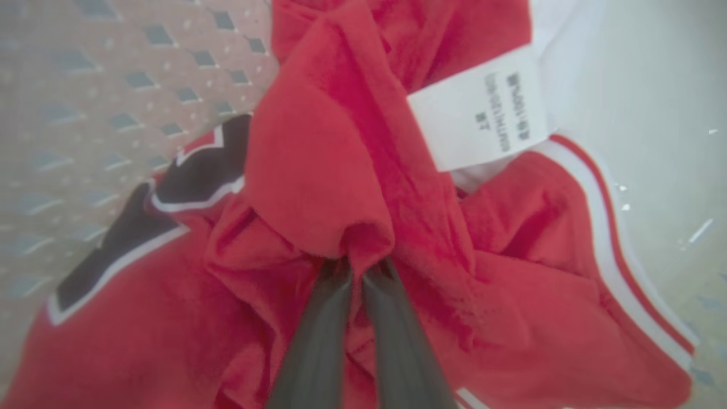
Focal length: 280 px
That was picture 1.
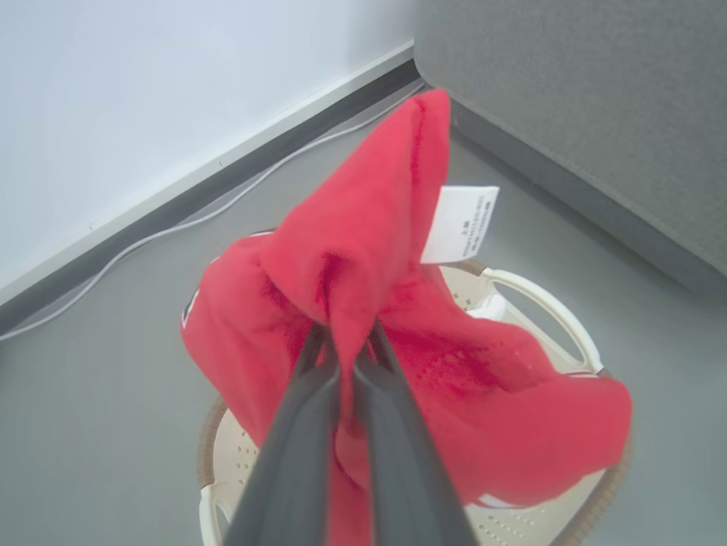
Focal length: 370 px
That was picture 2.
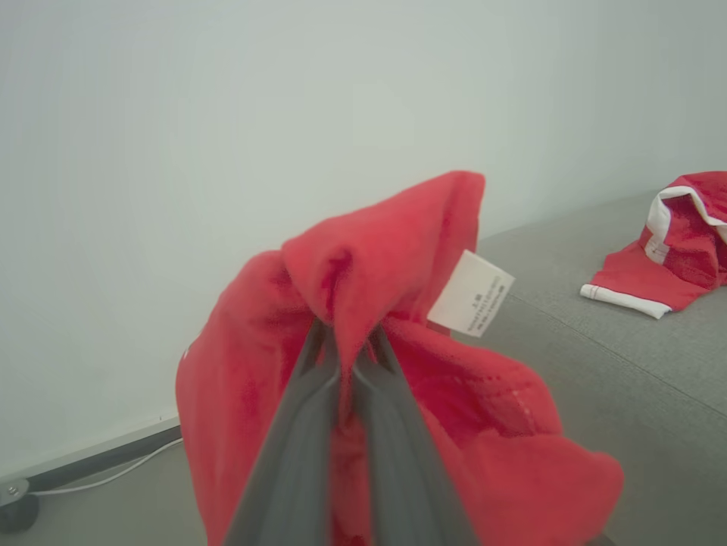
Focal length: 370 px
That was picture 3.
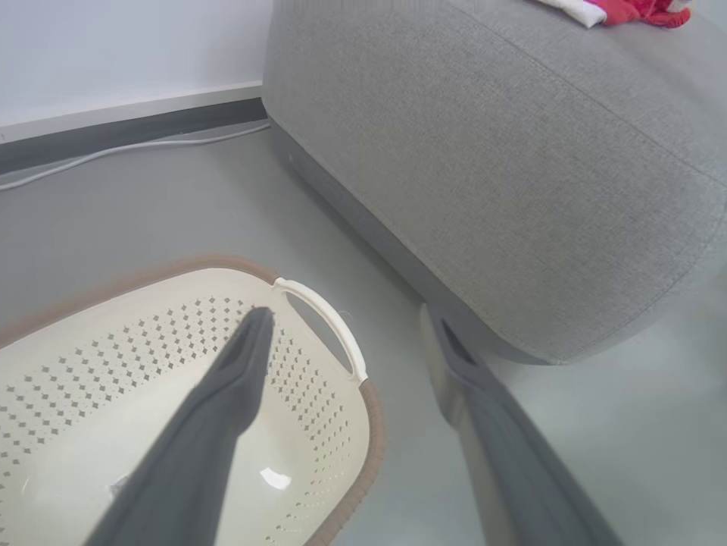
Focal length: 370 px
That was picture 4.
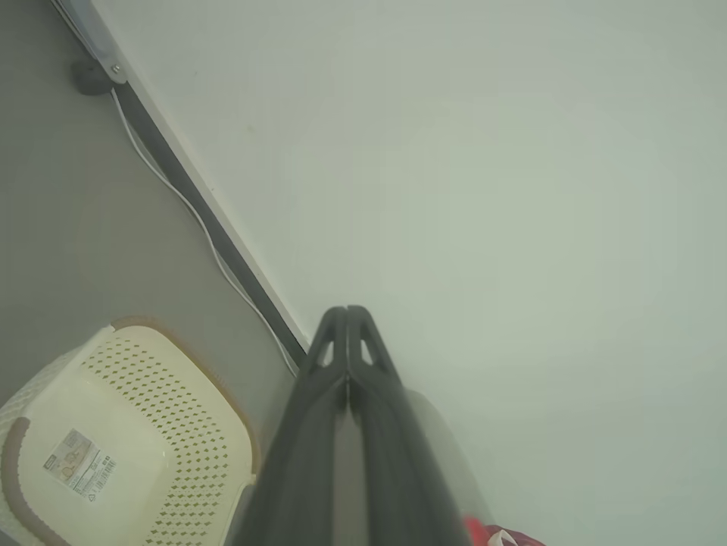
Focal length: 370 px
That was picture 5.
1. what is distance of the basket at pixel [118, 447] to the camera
18.9 in
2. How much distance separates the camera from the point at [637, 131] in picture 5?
24.6 in
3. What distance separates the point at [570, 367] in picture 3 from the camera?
17.9 in
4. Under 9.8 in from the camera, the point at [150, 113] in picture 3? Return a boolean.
false
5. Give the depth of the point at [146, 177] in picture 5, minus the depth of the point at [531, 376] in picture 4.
7.3 in
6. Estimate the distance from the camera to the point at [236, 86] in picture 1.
4.7 in
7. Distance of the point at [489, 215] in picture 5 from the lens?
28.6 in
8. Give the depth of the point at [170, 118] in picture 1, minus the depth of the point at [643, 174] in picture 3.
-39.0 in
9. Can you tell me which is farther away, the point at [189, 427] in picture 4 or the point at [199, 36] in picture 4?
the point at [199, 36] in picture 4
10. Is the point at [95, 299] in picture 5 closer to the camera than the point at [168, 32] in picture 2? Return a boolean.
false
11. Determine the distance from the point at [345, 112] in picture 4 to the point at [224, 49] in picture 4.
12.8 in
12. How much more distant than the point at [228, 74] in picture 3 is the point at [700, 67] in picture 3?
18.8 in
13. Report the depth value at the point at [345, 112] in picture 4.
17.3 in
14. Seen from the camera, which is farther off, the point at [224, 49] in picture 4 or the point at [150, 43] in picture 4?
the point at [224, 49] in picture 4
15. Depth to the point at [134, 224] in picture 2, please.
22.8 in
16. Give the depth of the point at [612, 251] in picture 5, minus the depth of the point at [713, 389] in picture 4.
5.4 in
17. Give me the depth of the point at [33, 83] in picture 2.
15.5 in
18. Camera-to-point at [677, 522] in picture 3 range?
14.0 in
